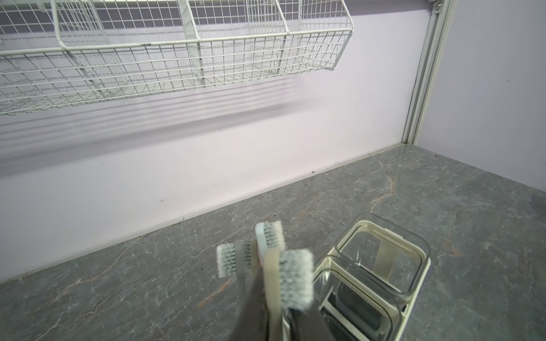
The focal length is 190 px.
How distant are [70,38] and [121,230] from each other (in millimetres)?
331

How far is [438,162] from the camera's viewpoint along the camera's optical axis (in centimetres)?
53.0

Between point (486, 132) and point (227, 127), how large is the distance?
66.8 centimetres

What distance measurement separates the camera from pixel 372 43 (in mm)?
496

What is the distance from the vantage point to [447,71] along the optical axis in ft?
1.800

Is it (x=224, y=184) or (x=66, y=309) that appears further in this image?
(x=224, y=184)

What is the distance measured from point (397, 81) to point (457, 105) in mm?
174

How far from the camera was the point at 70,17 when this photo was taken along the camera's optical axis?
26.8 centimetres

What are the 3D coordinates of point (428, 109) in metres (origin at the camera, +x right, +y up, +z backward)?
(0.489, 0.175, -0.610)

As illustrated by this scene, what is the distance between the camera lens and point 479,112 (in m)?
0.507

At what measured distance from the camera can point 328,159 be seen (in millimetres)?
581

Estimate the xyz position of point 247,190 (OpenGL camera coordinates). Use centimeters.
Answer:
(-7.3, -5.5, -50.2)

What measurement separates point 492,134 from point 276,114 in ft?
1.843

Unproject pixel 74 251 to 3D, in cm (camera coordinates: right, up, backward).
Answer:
(-40.3, -15.7, -38.4)

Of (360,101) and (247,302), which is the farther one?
(360,101)

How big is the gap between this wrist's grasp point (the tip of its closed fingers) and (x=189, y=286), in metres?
0.270

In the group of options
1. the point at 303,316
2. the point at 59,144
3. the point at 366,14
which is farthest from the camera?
the point at 366,14

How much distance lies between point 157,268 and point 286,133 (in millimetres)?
374

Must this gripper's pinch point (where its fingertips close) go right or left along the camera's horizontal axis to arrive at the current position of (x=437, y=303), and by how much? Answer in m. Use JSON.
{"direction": "right", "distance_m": 0.211}

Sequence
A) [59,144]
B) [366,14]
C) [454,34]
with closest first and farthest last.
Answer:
[59,144]
[366,14]
[454,34]

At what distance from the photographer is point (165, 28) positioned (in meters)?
0.321

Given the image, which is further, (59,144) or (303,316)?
(59,144)

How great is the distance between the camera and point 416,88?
24.10 inches

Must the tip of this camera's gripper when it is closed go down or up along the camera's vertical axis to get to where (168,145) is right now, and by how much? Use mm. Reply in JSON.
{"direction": "up", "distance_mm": 93}

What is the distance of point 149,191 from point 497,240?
2.119ft

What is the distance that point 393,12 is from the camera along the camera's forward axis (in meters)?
0.485

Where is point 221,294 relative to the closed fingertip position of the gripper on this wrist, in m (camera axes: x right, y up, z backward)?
(-0.080, -0.124, -0.188)
